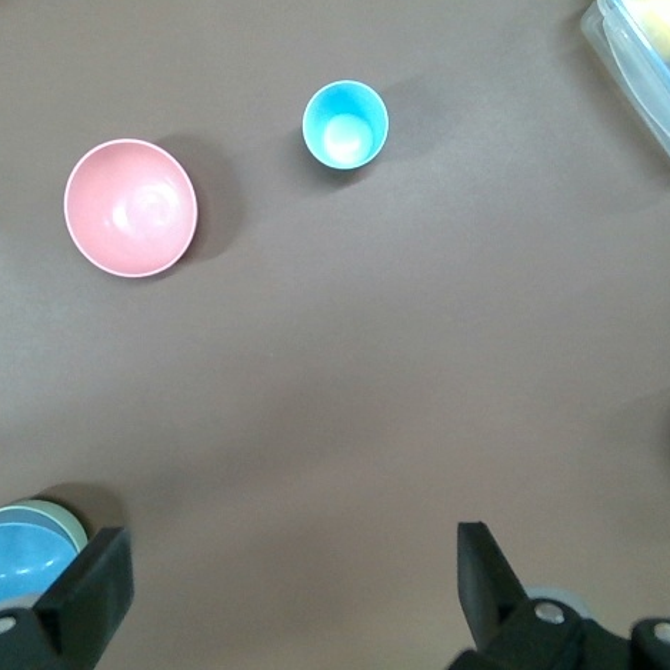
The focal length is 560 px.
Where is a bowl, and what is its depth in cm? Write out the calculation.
Pixel: (127, 197)
Endpoints: (130, 139), (130, 276)
Size in pixels = 276 − 139 = 137 px
Actual size ≈ 13.8 cm
Distance = focal length × actual size / size in pixels = 560 × 13.8 / 137 = 56.4 cm
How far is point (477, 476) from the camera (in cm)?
62.5
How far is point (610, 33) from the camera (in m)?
0.493
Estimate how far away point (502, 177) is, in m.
0.567
